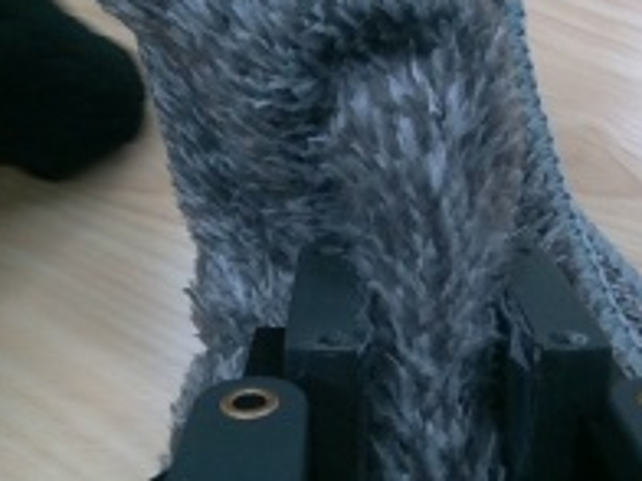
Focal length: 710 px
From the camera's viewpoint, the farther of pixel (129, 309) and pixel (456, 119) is pixel (129, 309).
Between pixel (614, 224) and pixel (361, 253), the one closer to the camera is pixel (361, 253).
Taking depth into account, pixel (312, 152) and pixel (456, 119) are 2cm apart.
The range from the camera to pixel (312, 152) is 10cm.
